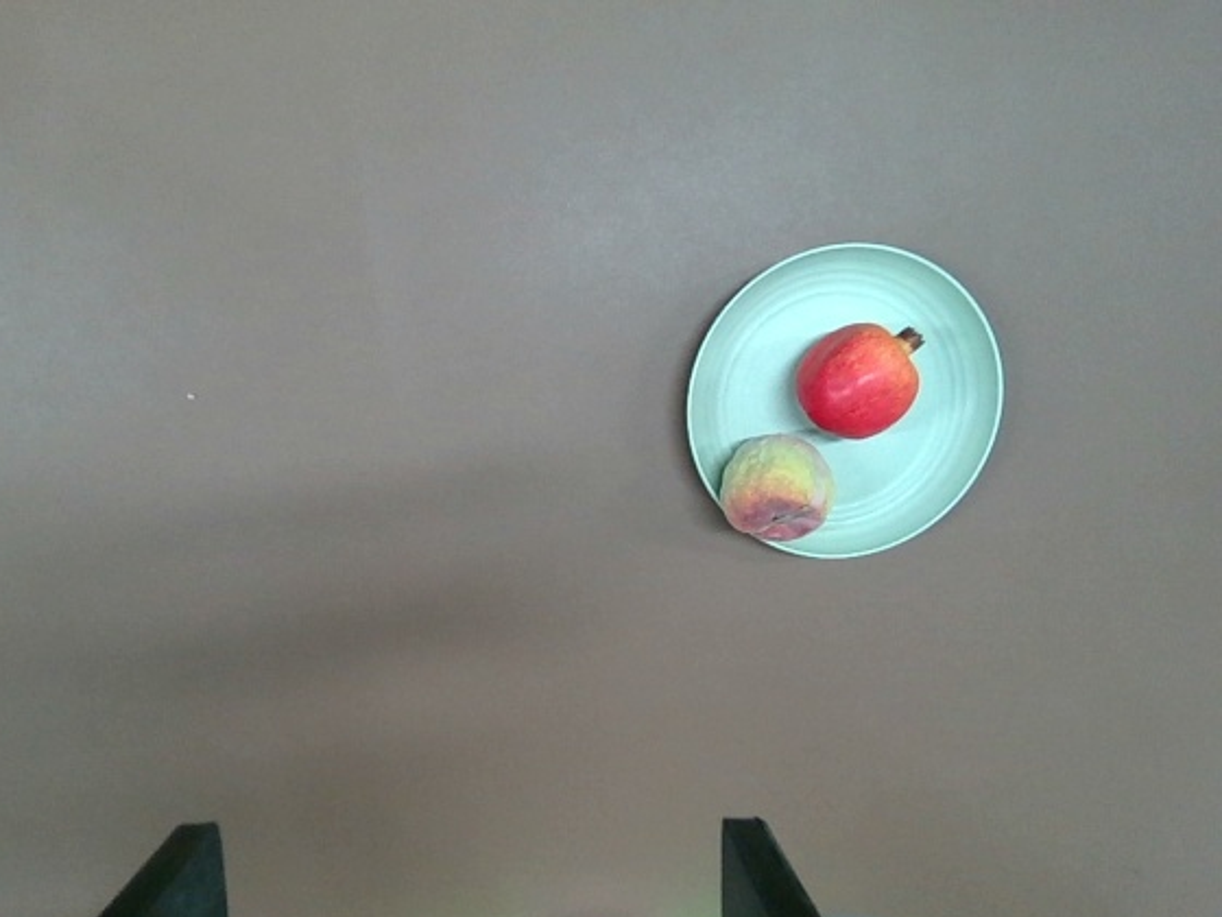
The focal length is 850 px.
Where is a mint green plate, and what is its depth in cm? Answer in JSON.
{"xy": [900, 479], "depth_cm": 62.8}
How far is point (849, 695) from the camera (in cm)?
67.6
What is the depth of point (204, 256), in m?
0.615
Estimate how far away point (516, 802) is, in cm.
71.1
